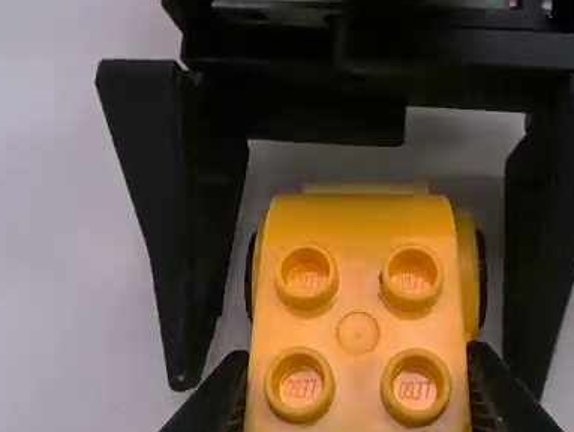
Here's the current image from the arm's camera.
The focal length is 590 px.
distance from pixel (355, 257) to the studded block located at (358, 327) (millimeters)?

Around 11 millimetres, point to point.

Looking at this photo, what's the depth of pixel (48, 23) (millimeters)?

Depth: 275 millimetres.

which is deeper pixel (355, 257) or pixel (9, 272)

That would be pixel (9, 272).

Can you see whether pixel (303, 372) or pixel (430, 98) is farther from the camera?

Pixel (430, 98) is further away.

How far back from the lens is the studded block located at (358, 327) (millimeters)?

The studded block located at (358, 327) sits about 88 millimetres away.

